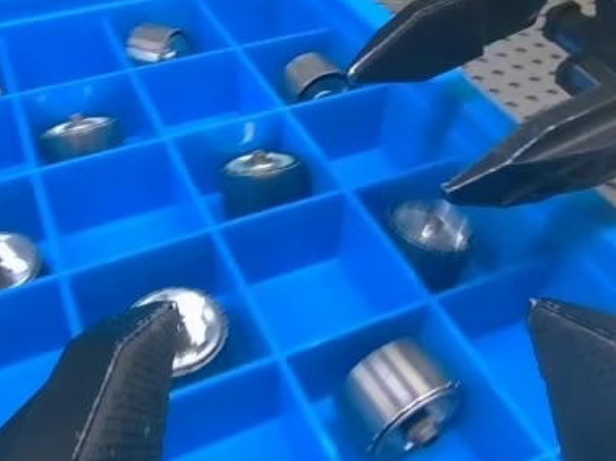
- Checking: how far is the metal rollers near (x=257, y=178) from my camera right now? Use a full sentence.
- The photo places the metal rollers near (x=257, y=178) at a depth of 24.0 centimeters.
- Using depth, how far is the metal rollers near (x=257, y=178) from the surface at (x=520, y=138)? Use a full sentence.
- The segment joining the metal rollers near (x=257, y=178) and the surface at (x=520, y=138) has a length of 10.4 centimeters.
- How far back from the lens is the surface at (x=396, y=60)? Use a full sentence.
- The distance between the lens and the surface at (x=396, y=60) is 21.5 centimeters.
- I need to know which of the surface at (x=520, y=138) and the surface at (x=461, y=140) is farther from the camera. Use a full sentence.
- Looking at the surface at (x=520, y=138) and the surface at (x=461, y=140), the one further back is the surface at (x=461, y=140).
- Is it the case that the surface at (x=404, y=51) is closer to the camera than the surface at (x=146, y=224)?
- Yes.
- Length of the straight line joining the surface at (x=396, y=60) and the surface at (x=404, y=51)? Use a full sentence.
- The distance separating the surface at (x=396, y=60) and the surface at (x=404, y=51) is roughly 0.4 centimeters.
